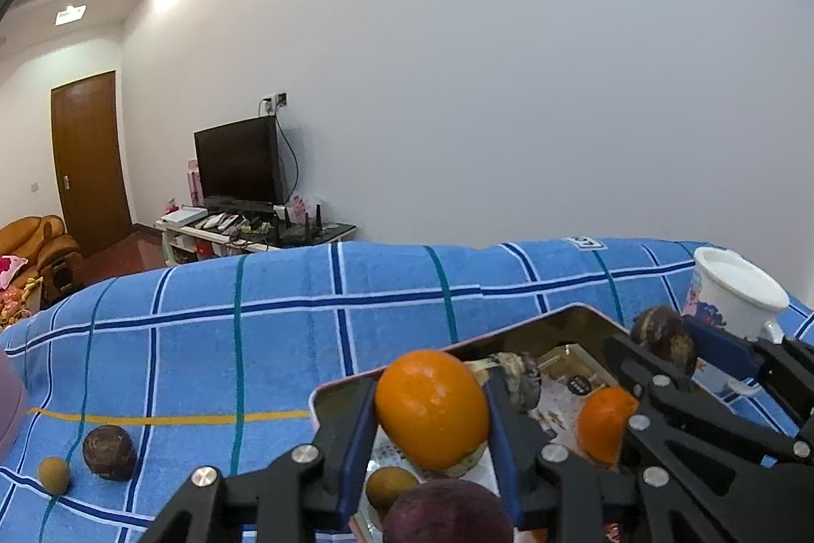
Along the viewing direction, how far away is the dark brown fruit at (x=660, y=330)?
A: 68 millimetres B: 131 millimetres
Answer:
B
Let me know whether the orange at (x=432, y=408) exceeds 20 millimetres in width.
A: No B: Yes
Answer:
B
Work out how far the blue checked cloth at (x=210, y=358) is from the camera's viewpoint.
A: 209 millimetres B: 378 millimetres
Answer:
A
